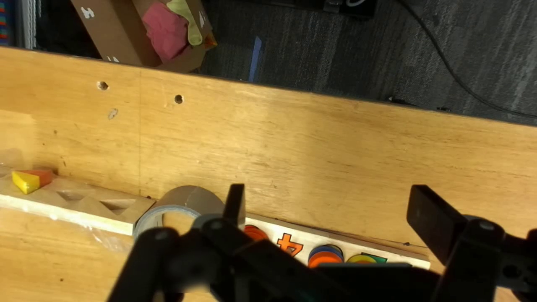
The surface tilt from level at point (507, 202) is 0 degrees.
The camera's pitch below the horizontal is 72 degrees.
